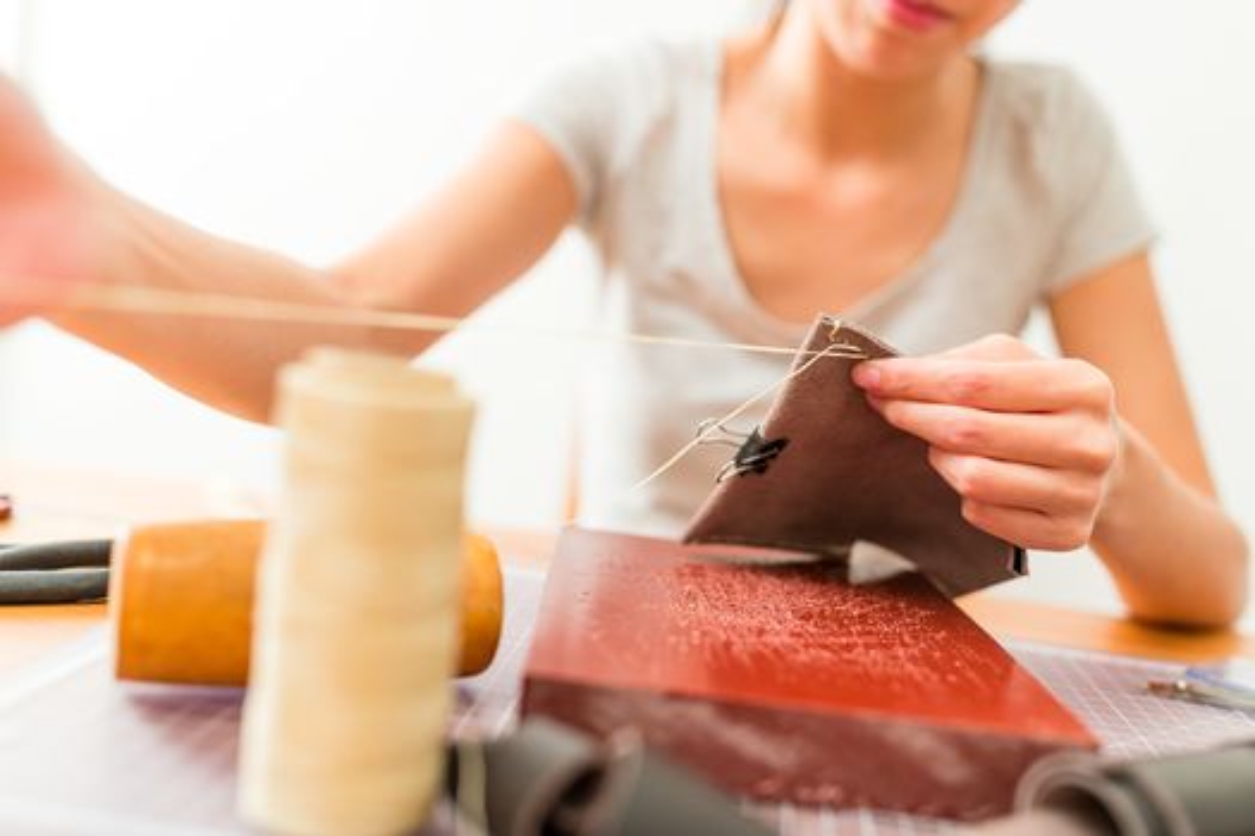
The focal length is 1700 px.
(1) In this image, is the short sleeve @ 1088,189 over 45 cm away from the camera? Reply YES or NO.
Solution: YES
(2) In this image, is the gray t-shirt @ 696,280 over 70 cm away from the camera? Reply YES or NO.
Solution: YES
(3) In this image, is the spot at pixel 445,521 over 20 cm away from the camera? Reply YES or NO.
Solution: YES
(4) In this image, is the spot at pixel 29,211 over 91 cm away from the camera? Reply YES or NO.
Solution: NO
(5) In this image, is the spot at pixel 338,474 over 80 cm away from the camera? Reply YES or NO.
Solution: NO
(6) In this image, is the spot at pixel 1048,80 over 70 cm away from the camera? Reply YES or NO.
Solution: YES
